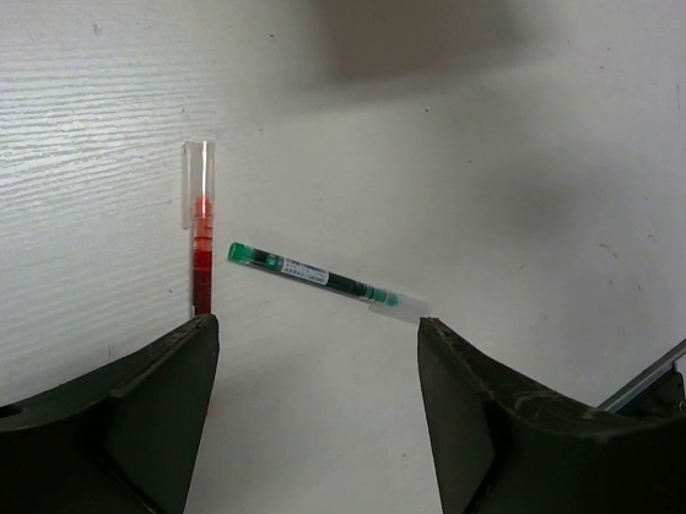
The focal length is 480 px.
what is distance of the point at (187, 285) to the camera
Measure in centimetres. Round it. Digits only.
24
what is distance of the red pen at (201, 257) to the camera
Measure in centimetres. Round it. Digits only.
24
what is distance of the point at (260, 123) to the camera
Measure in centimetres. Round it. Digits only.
27
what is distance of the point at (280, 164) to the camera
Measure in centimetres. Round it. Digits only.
27
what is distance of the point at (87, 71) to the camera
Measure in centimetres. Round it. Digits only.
22
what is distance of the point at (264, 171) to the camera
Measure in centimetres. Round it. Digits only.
27
